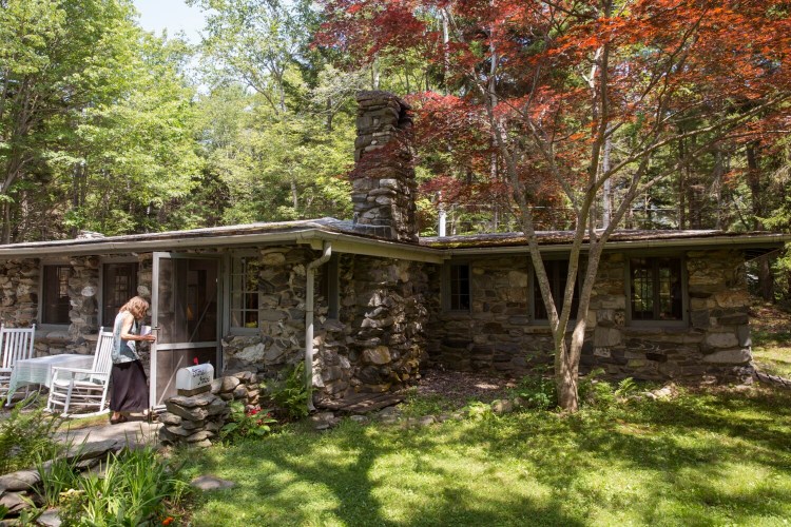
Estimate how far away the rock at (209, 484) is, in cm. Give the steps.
Opposite edges: (190, 485), (234, 482)
Actual size ≈ 35.6 cm
Size in the image = sqrt((234 - 190)^2 + (485 - 482)^2) = 44 px
Focal length ≈ 510 px
Depth = focal length * actual size / size in the image = 510 * 35.6 / 44 = 412.6 cm
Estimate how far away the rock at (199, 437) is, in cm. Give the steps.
Opposite edges: (186, 442), (211, 431)
Actual size ≈ 27.4 cm
Size in the image = sqrt((211 - 186)^2 + (442 - 431)^2) = 27 px
Depth = focal length * actual size / size in the image = 510 * 27.4 / 27 = 517.6 cm
